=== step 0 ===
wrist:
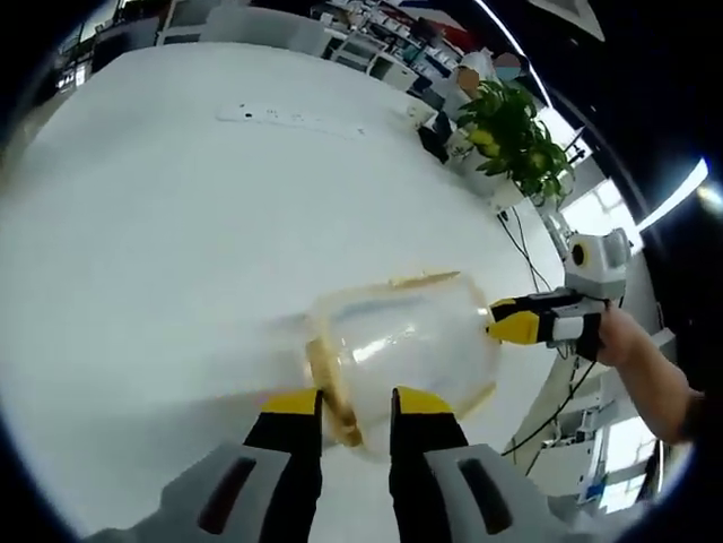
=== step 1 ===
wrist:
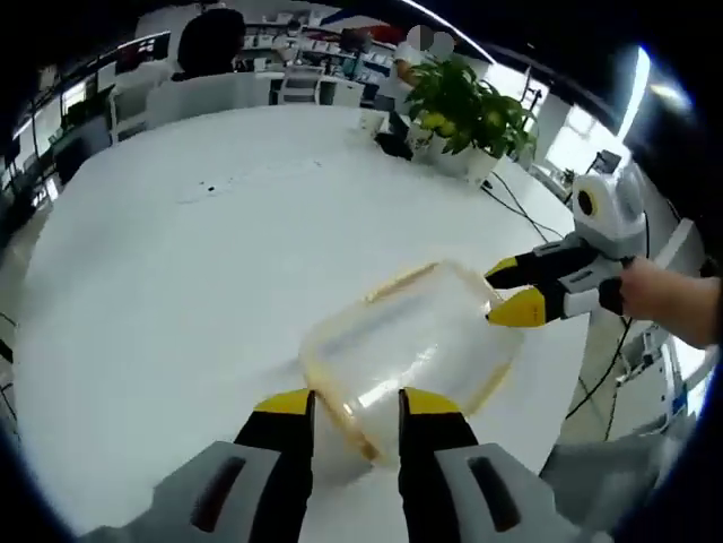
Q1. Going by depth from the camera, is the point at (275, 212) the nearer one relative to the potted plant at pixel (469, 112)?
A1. Yes.

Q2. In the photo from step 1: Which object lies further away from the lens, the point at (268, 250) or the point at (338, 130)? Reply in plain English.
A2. I think the point at (338, 130).

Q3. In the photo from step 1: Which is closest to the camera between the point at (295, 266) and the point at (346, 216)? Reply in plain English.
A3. The point at (295, 266) is nearer the lens.

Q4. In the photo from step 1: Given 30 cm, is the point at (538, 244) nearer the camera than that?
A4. No.

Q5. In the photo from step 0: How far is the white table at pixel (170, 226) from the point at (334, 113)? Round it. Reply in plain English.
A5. The distance is about 37 cm.

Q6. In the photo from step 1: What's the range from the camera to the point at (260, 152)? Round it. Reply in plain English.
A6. The camera is 42 cm from the point at (260, 152).

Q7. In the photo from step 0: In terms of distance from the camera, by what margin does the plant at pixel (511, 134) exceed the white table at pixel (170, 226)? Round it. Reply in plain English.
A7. Roughly 24 cm farther from the camera.

